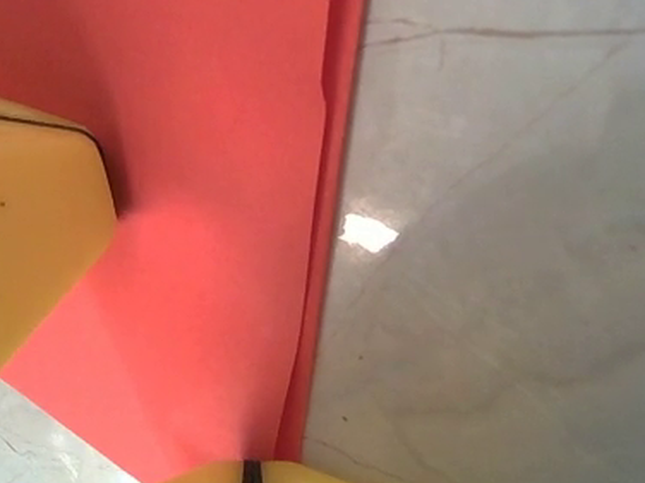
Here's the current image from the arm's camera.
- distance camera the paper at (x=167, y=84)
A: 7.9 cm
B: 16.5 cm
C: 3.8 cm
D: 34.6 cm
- A
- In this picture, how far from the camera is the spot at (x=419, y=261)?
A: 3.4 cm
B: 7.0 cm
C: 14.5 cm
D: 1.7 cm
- B
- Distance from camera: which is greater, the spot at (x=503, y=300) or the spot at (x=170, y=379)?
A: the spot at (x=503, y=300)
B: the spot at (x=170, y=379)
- B
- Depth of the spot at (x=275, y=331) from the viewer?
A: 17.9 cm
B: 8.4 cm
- B
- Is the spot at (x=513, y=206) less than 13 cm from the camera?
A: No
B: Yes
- B
